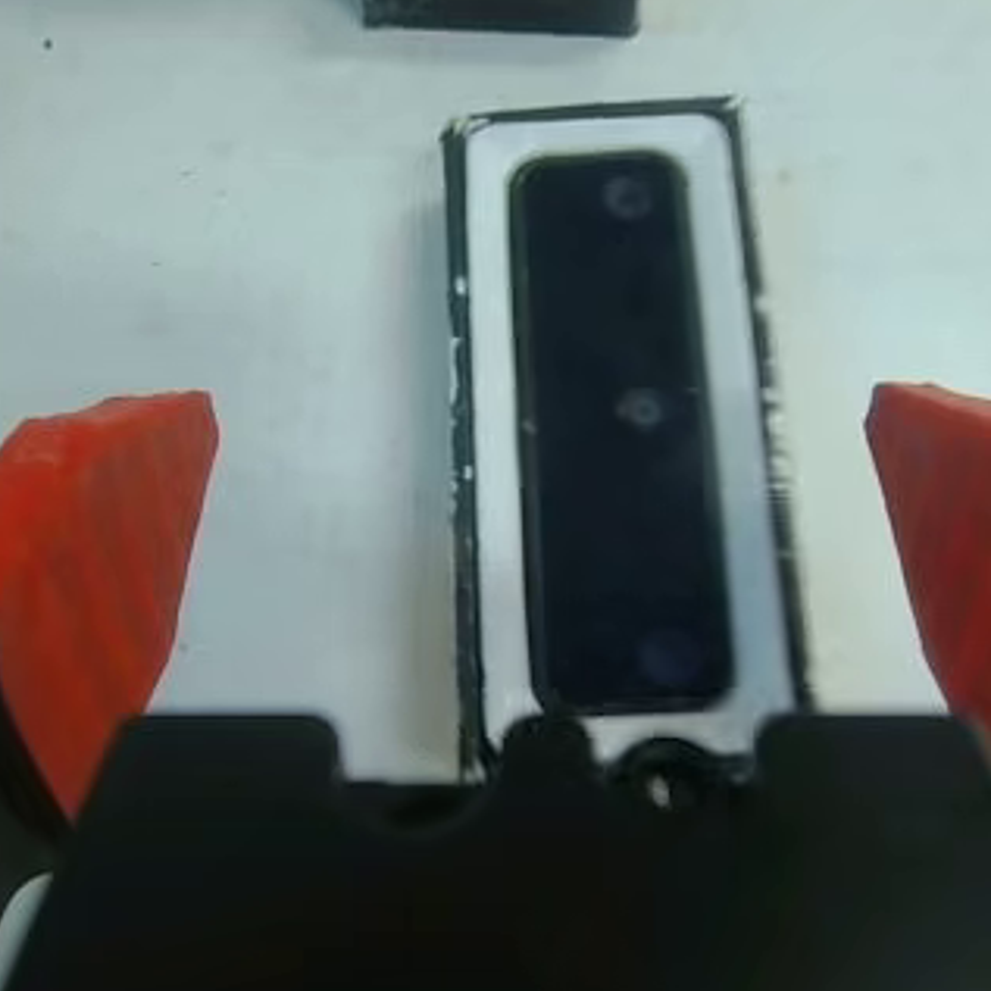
true width of the box at (479, 454)	46 millimeters.
physical length of the box at (479, 454)	97 millimeters.
viewer distance to the box at (479, 454)	136 millimeters.
